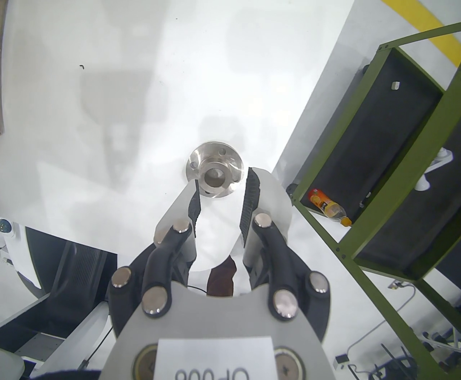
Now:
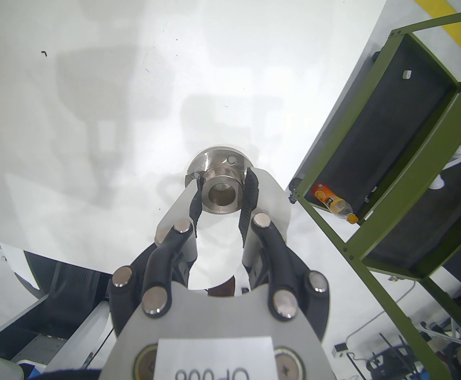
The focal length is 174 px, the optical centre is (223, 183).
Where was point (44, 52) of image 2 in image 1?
[81, 66]
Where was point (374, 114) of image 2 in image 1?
[364, 123]
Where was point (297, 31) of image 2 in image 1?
[270, 55]
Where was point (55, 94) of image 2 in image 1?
[86, 99]
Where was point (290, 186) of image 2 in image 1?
[287, 191]
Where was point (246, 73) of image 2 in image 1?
[233, 86]
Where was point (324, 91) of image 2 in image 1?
[293, 99]
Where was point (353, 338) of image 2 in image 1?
[354, 349]
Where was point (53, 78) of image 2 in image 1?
[85, 86]
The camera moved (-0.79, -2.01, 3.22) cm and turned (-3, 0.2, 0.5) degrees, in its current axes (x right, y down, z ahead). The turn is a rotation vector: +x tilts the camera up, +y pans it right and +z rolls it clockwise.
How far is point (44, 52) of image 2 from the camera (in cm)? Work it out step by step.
Same point in image 1: (81, 66)
Lens distortion: too large to triangulate
Depth ≈ 9.7 cm
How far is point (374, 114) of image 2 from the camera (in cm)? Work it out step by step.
Same point in image 1: (364, 123)
Lens distortion: too large to triangulate
Depth ≈ 58.6 cm
